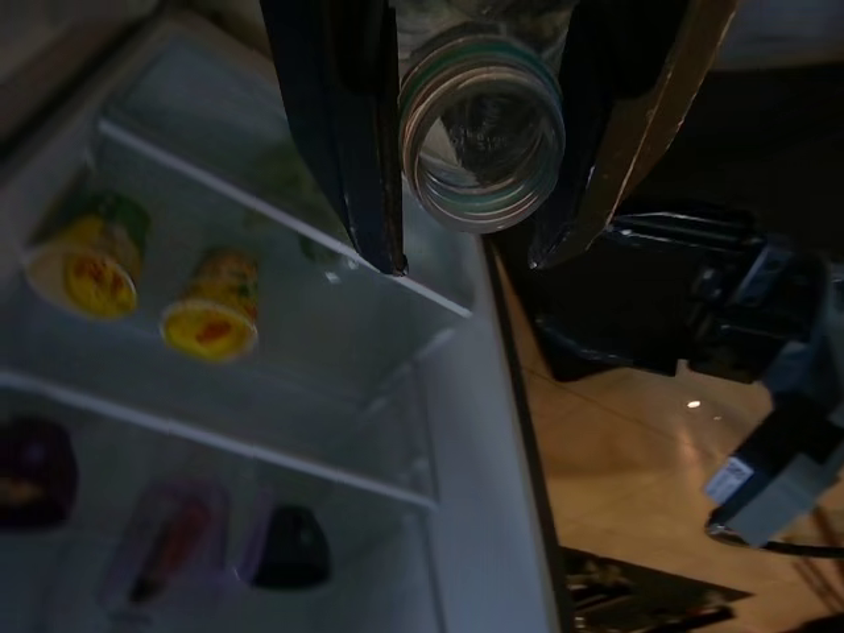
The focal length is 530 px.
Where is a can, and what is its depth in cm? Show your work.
Pixel: (209, 323)
Endpoints: (207, 360), (209, 249)
Span in pixels = sqrt((209 - 207)^2 + (360 - 249)^2) = 111 px
True span ≈ 11.6 cm
Depth = focal length * true span / span in pixels = 530 * 11.6 / 111 = 55.4 cm
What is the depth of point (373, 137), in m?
0.070
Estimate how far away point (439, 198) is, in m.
0.098
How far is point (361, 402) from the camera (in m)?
0.771
